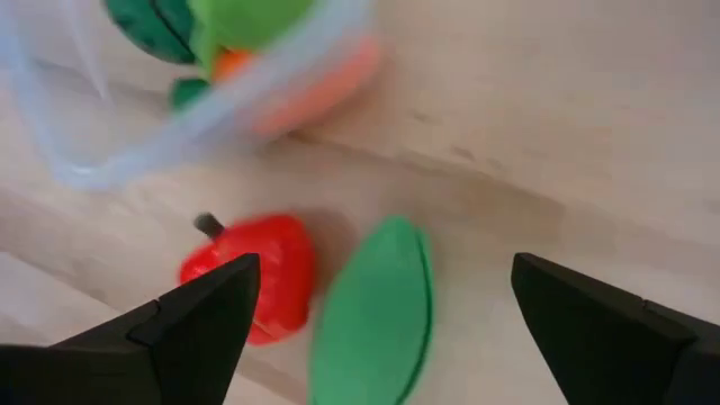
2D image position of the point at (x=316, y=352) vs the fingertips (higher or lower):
Lower
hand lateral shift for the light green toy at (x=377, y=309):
Left by 0.3 centimetres
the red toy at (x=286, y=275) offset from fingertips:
Left by 3.9 centimetres; down by 2.2 centimetres; forward by 3.1 centimetres
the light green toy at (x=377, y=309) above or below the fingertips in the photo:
Below
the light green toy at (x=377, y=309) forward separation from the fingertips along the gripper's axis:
1.7 centimetres
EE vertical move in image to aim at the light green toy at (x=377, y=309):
Down
